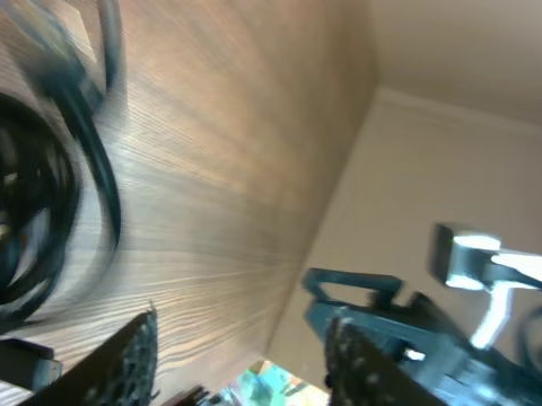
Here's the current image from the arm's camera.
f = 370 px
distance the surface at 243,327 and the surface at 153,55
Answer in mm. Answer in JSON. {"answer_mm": 571}
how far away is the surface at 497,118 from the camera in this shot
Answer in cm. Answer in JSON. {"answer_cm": 85.4}
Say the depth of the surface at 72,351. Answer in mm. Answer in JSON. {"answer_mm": 303}
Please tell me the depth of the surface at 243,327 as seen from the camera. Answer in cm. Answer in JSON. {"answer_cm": 71.4}
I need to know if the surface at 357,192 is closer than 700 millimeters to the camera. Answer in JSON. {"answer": false}
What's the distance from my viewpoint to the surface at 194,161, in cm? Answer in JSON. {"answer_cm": 36.5}
